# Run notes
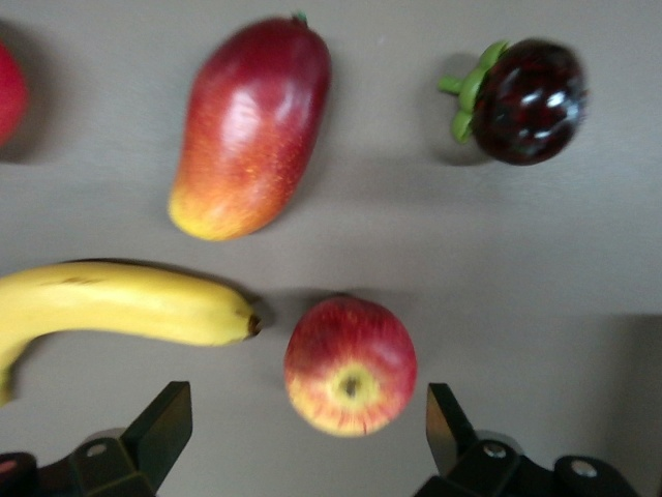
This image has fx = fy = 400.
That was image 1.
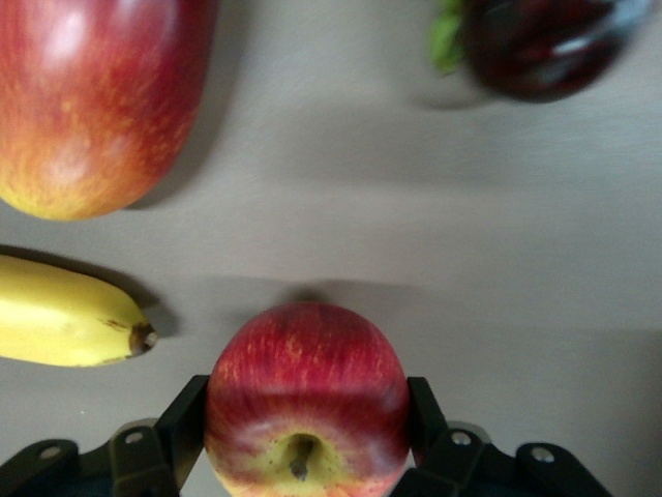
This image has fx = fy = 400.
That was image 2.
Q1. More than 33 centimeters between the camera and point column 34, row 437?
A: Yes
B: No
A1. B

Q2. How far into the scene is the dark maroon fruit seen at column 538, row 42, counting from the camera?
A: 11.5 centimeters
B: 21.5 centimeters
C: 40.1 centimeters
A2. A

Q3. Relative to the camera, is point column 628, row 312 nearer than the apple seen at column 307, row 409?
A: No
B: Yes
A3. A

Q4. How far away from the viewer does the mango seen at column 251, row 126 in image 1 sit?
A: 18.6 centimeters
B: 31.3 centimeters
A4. A

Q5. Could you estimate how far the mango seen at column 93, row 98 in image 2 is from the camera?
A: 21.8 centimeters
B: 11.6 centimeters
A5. B

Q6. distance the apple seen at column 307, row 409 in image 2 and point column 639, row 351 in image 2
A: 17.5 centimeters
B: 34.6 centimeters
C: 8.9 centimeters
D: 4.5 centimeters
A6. A

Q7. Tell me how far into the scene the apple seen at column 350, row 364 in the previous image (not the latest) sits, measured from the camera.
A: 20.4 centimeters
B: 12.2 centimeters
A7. A

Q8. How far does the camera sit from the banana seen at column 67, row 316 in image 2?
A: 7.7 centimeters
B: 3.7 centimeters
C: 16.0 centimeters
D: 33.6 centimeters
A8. C

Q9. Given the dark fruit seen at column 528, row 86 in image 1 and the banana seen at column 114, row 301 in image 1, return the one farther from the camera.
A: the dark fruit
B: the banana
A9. B

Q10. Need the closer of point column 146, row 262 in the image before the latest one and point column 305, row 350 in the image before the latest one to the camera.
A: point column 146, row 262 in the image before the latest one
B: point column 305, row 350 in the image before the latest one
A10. B

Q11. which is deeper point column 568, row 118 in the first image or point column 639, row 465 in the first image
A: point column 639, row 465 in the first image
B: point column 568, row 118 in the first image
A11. A

